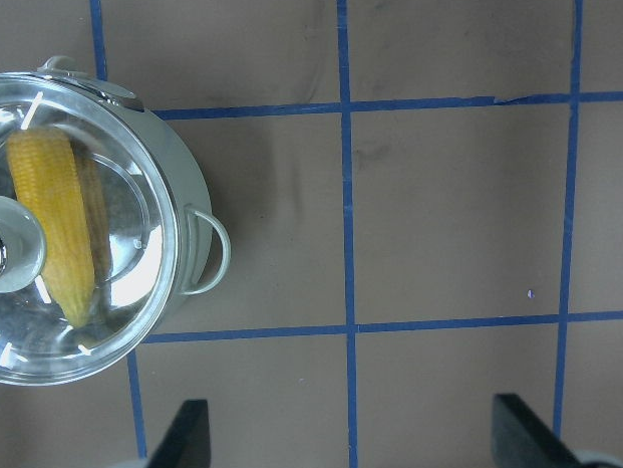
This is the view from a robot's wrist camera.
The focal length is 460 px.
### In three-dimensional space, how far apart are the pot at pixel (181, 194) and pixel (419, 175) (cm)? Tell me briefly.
I get 24.6 cm.

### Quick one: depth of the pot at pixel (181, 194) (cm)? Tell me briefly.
I'd estimate 37.6 cm.

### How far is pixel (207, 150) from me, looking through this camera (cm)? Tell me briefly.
Its depth is about 47.7 cm.

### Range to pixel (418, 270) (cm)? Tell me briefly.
About 50.3 cm.

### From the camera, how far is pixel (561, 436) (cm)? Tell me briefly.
Looks like 54.2 cm.

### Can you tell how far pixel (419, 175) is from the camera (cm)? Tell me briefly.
Depth: 48.5 cm.

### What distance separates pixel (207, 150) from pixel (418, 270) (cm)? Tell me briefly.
The distance is about 25.8 cm.

